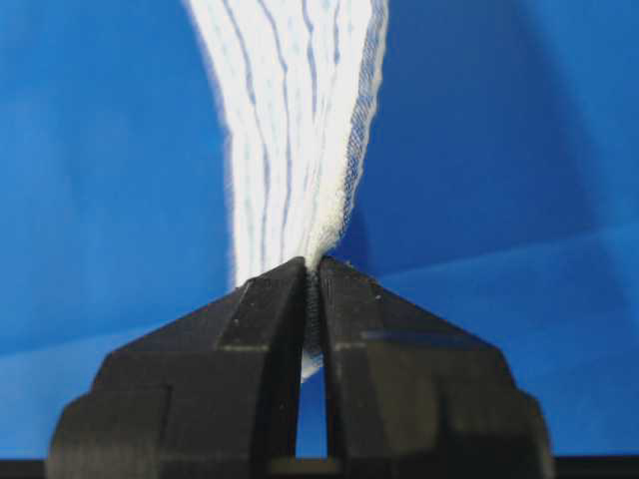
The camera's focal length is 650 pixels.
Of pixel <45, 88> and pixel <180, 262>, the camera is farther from pixel <45, 88>.
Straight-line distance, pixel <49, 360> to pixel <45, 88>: 16 centimeters.
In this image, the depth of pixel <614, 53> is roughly 31 centimeters.
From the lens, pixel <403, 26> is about 33 centimeters away.
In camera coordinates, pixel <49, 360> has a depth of 30 centimeters.
